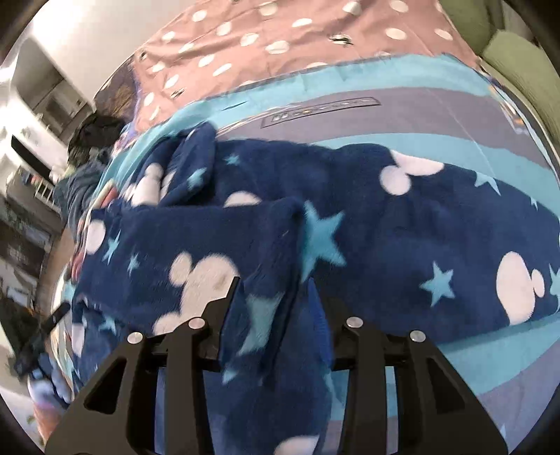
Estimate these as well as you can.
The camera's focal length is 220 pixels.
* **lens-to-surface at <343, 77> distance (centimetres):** 42.6
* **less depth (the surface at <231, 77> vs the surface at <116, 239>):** surface at <116, 239>
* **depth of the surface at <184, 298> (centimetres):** 15.5
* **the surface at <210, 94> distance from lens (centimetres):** 55.3
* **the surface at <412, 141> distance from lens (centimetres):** 18.4
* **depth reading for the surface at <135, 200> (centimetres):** 26.7
